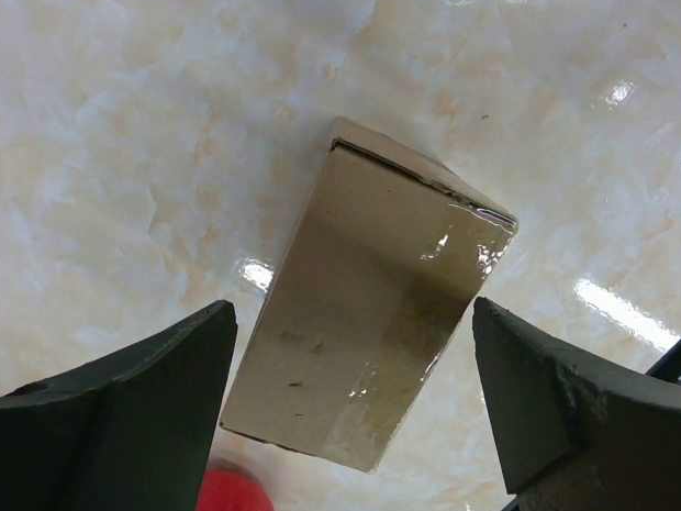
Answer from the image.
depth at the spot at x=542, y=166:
22.2 centimeters
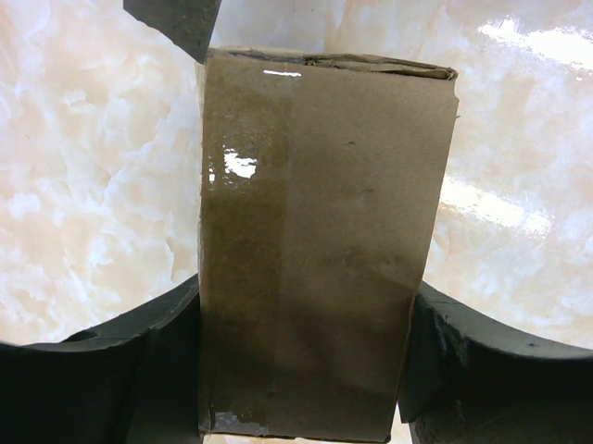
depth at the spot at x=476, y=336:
7.3 centimeters
